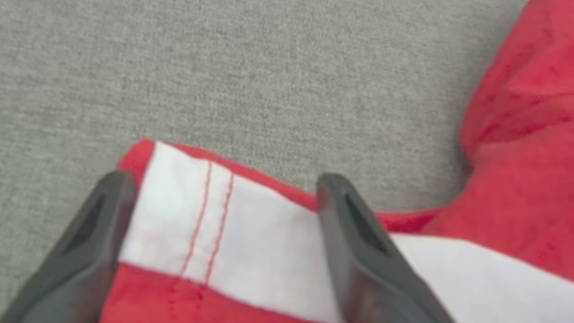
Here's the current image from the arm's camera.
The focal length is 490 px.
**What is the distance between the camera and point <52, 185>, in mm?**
106 millimeters

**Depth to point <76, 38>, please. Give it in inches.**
5.3 inches

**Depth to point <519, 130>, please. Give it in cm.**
12.9 centimeters

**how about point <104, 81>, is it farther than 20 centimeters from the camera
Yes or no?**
No

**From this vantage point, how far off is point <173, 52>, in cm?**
14.3 centimeters

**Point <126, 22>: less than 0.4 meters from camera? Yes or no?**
Yes

